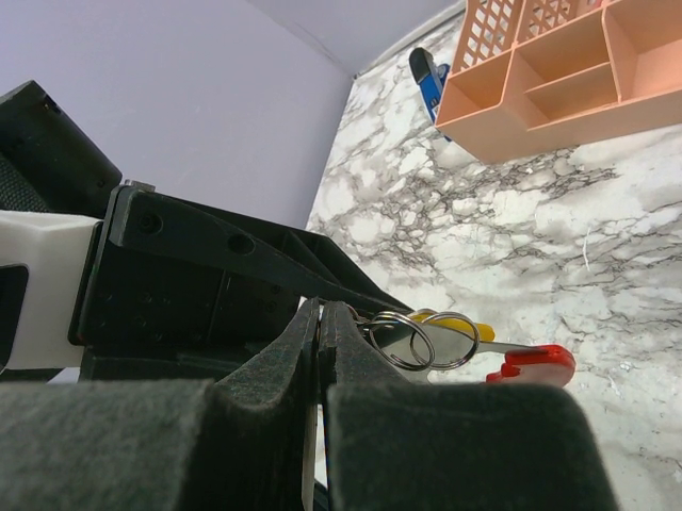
Q: Check if the surface at 43,98 is closer to camera than the surface at 118,97.
A: yes
Q: The surface at 276,186 vs the surface at 68,293, which is nearer the lens?
A: the surface at 68,293
Q: Estimate how far from the lens the surface at 285,317 is. (Unit: millimeters)
A: 208 mm
Q: Tell me the distance from the viewpoint to the surface at 257,31. (Unit: millimeters)
A: 810 mm
Q: Give me the range from the camera to the surface at 263,171. (Unit: millimeters)
A: 812 mm
Q: Let me check the distance from the surface at 43,98 to the surface at 276,186. (Unit: millimeters)
A: 637 mm
